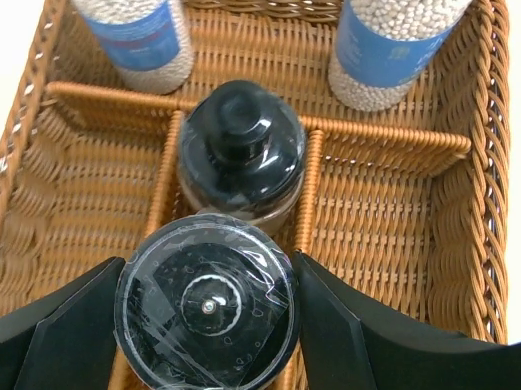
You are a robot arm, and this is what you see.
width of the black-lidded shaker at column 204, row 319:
6.2 centimeters
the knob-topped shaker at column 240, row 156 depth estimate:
15.1 centimeters
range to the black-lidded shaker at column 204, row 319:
12.8 centimeters
